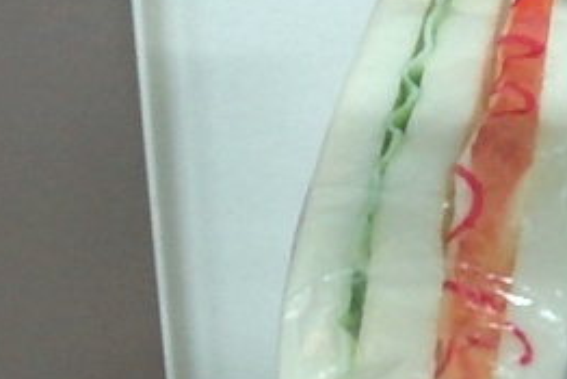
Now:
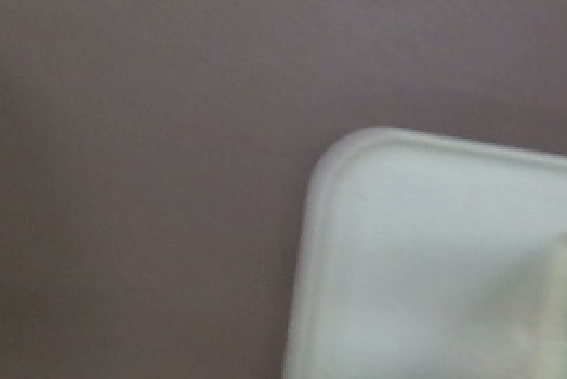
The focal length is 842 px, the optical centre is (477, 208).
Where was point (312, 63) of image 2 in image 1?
out of view
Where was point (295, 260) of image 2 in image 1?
out of view
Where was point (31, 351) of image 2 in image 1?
out of view
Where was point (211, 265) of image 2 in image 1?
out of view
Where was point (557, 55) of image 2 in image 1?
out of view
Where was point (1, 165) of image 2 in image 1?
out of view
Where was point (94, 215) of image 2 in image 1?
out of view
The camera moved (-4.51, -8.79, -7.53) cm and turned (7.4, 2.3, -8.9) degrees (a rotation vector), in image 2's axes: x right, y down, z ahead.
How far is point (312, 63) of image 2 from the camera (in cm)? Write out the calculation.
Same point in image 1: out of view, so can't triangulate
Depth ≈ 37.0 cm
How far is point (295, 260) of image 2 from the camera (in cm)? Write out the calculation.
Same point in image 1: out of view, so can't triangulate
Depth ≈ 37.9 cm
